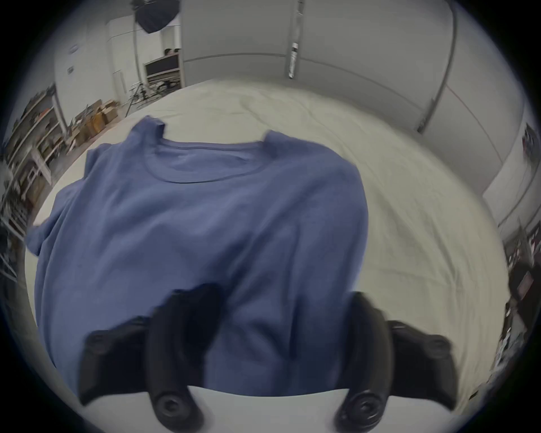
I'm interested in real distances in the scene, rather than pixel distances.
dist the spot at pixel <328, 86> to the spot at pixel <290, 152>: 19.8 cm
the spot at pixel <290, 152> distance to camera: 19.5 cm
